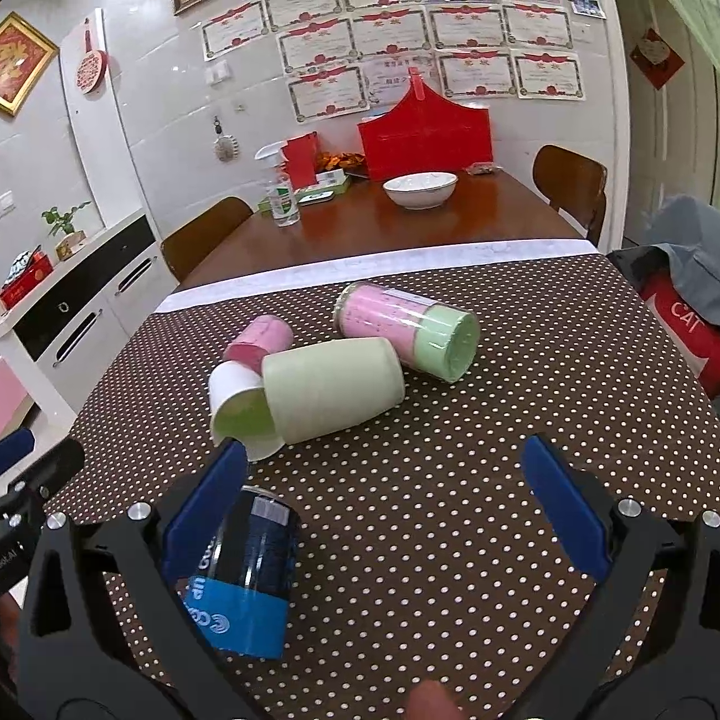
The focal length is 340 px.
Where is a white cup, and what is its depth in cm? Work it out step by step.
Pixel: (322, 388)
Edge pixels: (268, 402), (401, 369)
Apparent size = √((401 − 268)² + (402 − 369)²) = 137 px
Real size ≈ 10.8 cm
Distance = focal length × real size ÷ apparent size = 340 × 10.8 ÷ 137 = 26.8 cm
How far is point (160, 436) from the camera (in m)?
0.328
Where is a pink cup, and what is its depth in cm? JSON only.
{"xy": [267, 336], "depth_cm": 33.7}
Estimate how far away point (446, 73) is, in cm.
93.2
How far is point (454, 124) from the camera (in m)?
0.898
